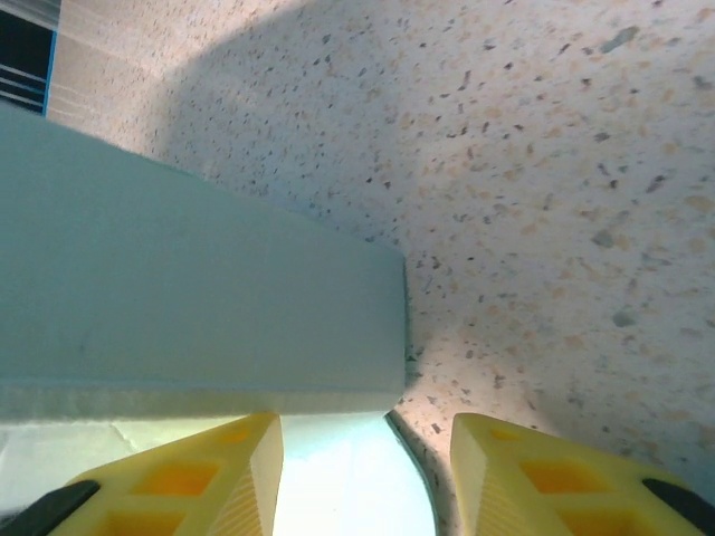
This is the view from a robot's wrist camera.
estimated 3D distance, point (x=673, y=94) to the side panel at (x=169, y=290):
11 centimetres
the side panel at (x=169, y=290) camera range:
8 centimetres
point (x=639, y=407) distance from point (x=527, y=57):
9 centimetres
camera range to point (x=218, y=74):
23 centimetres
closer: point (x=673, y=94) or point (x=527, y=57):
point (x=673, y=94)
point (x=218, y=74)–point (x=46, y=32) distance:
64 centimetres
